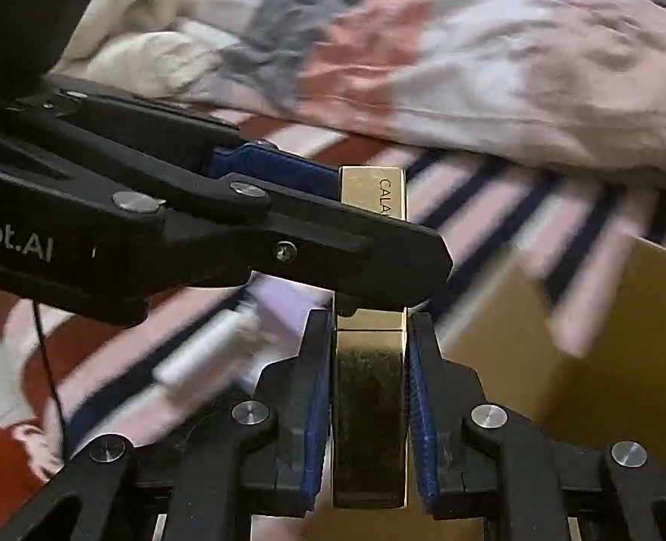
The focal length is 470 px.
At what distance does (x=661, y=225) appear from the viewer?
408 mm

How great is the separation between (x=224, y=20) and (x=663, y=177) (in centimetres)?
70.9

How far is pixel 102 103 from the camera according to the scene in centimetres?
10.9

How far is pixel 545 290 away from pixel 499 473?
1.135 feet

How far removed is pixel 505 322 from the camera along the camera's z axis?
0.186m

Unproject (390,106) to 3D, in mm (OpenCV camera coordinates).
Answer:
(69, -199, 544)

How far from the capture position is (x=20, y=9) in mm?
71

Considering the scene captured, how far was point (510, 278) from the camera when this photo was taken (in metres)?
0.188

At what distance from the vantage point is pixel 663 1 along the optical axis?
1.239 m

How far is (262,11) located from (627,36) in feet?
1.815

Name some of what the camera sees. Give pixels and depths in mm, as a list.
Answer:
- open carton (665, 320): 173 mm

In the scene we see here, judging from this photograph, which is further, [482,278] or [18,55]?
[482,278]

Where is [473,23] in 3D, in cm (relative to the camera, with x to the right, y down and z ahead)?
(17.1, -29.7, 49.4)

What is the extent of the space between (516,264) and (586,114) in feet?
1.038

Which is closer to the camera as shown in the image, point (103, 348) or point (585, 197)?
point (103, 348)

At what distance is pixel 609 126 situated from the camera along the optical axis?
38.8 cm

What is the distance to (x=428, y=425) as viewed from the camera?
82 mm

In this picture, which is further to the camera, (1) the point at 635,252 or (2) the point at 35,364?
(2) the point at 35,364
